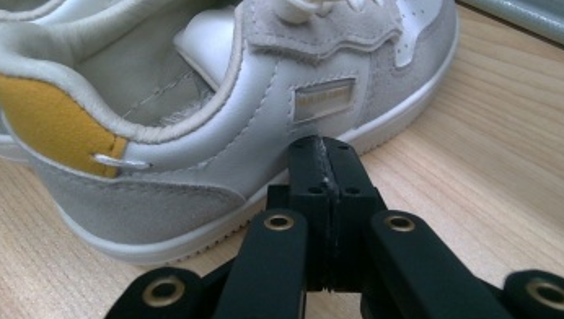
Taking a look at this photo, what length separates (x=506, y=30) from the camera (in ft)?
0.55

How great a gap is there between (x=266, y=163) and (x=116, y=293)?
6.4cm

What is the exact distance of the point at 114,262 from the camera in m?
0.12

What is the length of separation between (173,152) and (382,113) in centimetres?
7.0

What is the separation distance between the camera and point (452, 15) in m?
0.13

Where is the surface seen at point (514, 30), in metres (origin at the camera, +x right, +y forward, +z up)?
(0.112, 0.167, 0.062)

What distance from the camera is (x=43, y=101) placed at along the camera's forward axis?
7.3 cm

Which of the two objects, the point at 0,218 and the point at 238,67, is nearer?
the point at 238,67

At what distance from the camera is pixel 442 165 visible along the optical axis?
13.1 cm

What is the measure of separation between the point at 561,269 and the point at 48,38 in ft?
0.53

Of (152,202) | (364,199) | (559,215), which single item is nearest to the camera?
(364,199)

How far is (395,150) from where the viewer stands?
13.5 centimetres

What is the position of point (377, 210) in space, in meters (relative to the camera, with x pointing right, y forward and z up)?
(0.021, 0.078, -0.011)

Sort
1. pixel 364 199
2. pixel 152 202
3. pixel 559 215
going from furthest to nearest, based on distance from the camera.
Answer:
pixel 559 215 > pixel 152 202 > pixel 364 199

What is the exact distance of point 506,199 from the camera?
0.402 ft

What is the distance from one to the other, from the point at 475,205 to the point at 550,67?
84 millimetres

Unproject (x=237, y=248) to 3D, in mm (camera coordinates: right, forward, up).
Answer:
(-13, 104, -26)

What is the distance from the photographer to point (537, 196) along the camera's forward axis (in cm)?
12.3

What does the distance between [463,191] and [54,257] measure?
14.1cm

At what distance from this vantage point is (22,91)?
0.07 m

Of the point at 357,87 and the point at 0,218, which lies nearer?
the point at 357,87

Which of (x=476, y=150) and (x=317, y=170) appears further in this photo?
(x=476, y=150)
